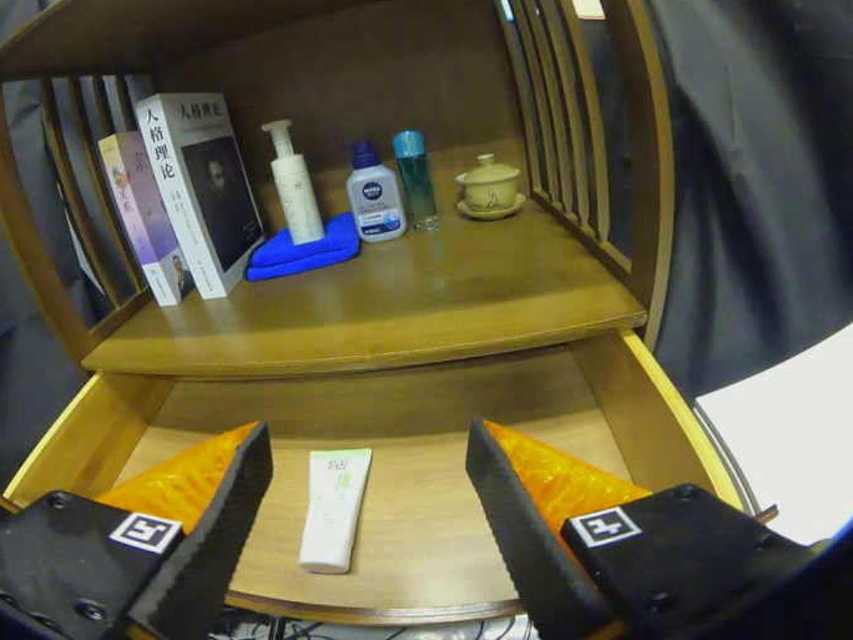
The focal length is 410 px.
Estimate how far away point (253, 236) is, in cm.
53.8
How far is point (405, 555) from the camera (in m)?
0.217
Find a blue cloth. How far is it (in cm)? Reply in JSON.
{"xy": [283, 258], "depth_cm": 46.1}
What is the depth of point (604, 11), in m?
0.178
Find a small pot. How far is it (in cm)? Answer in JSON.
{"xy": [489, 184], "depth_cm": 45.5}
